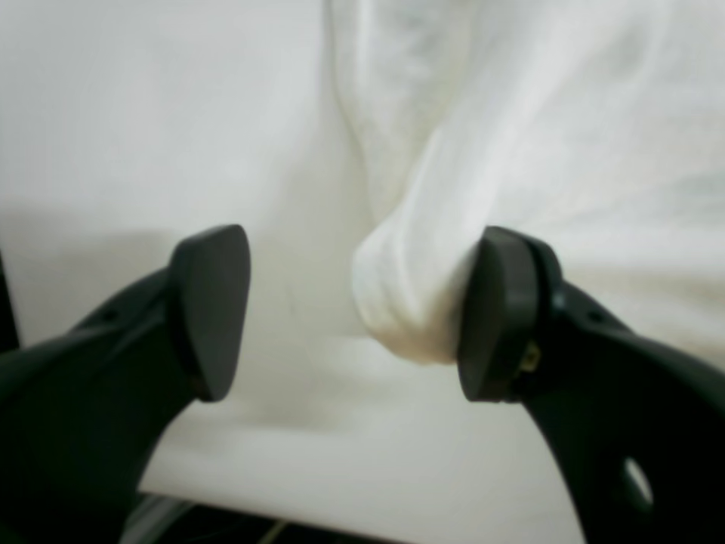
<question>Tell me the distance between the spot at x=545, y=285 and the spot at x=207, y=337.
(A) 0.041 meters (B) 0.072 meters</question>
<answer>B</answer>
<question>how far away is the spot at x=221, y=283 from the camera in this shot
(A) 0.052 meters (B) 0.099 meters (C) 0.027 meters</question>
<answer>B</answer>
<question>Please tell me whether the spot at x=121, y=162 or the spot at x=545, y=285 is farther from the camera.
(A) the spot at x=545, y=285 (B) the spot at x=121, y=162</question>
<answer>B</answer>
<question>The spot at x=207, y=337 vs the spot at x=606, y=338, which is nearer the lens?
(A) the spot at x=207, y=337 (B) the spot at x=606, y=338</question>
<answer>B</answer>
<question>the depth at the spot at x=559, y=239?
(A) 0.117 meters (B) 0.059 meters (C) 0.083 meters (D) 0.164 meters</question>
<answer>A</answer>
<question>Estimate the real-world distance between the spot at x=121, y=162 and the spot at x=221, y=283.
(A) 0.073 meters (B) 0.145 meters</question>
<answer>B</answer>
